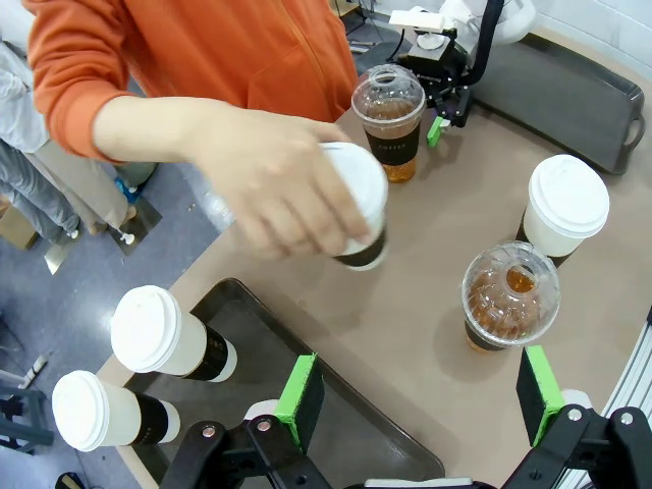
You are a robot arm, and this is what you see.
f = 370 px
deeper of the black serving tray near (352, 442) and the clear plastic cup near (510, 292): black serving tray
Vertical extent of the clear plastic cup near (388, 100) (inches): 7
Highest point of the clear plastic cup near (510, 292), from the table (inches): 6
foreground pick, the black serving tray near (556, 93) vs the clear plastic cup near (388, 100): clear plastic cup
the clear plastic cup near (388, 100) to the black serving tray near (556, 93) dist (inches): 15
